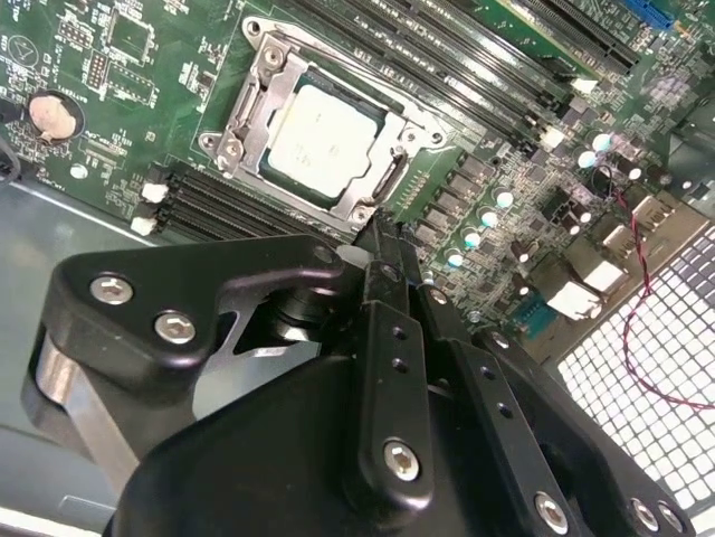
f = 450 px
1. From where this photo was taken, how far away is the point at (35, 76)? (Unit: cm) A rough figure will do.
About 20cm.
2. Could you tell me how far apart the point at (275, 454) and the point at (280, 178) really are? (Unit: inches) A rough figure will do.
About 7in.
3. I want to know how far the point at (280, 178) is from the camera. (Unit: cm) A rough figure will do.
About 22cm.
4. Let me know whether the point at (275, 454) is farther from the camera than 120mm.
No.
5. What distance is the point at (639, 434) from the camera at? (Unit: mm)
About 182mm.
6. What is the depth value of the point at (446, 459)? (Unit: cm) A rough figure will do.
About 7cm.
